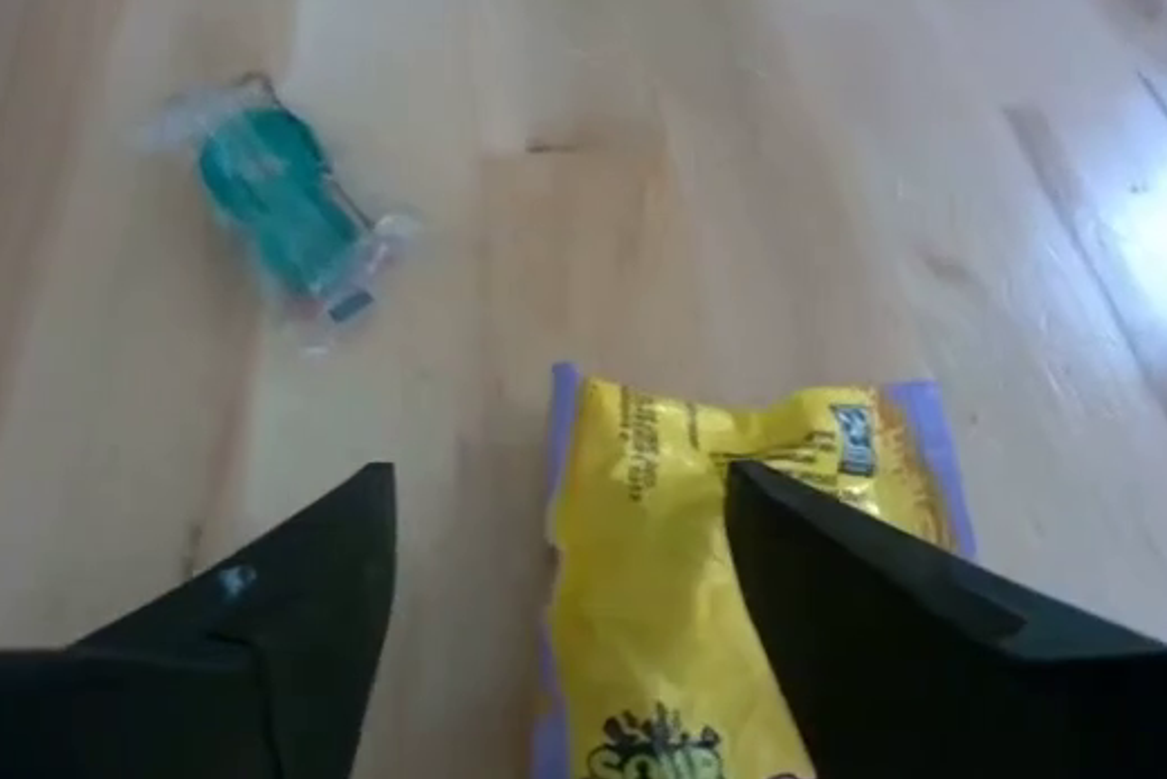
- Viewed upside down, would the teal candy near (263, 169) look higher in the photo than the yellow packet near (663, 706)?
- No
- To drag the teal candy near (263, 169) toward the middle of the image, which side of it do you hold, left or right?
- Right
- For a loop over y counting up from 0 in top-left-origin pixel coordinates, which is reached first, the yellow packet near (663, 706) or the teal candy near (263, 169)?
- The teal candy
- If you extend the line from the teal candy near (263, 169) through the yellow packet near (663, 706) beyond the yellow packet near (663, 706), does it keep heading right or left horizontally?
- Right
